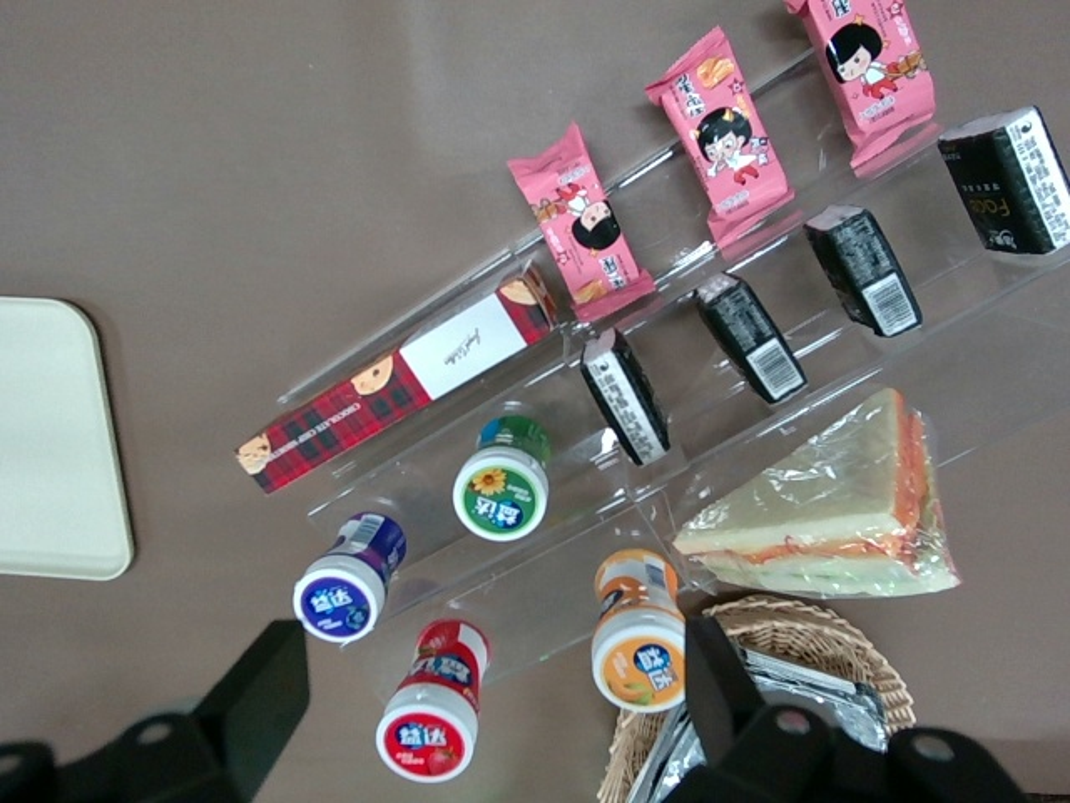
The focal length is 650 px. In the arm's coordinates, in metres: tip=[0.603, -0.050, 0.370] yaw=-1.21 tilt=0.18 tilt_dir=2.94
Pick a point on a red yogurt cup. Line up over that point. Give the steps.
Red yogurt cup: pixel (430, 721)
Spot straight below the gripper: (574, 348)
Error right in the picture: about -0.071 m
Error up in the picture: about -0.172 m
Picture right, in the arm's axes = (cos(yaw), sin(yaw)) = (cos(-1.21), sin(-1.21)) = (0.353, -0.936)
Picture up, in the arm's axes = (-sin(yaw), cos(yaw)) = (0.936, 0.353)
Move = error right * picture right + error up * picture up = -0.071 * (0.353, -0.936) + (-0.172) * (0.936, 0.353) = (-0.186, 0.006) m
New position = tip + move = (0.603, -0.050) + (-0.186, 0.006) = (0.417, -0.044) m
Length of the move = sqrt((-0.186)^2 + 0.006^2) = 0.186 m
Already lined up (within 0.02 m)? 0.186 >= 0.02, so no
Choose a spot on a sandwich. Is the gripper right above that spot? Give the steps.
Sandwich: pixel (836, 504)
Spot straight below the gripper: (574, 348)
Error right in the picture: about 0.131 m
Error up in the picture: about -0.038 m
Picture right, in the arm's axes = (cos(yaw), sin(yaw)) = (cos(-1.21), sin(-1.21)) = (0.353, -0.936)
Picture up, in the arm's axes = (-sin(yaw), cos(yaw)) = (0.936, 0.353)
Move = error right * picture right + error up * picture up = 0.131 * (0.353, -0.936) + (-0.038) * (0.936, 0.353) = (0.011, -0.136) m
New position = tip + move = (0.603, -0.050) + (0.011, -0.136) = (0.614, -0.186) m
Length of the move = sqrt(0.011^2 + (-0.136)^2) = 0.136 m
Lined up (within 0.02 m)? 0.136 >= 0.02, so no
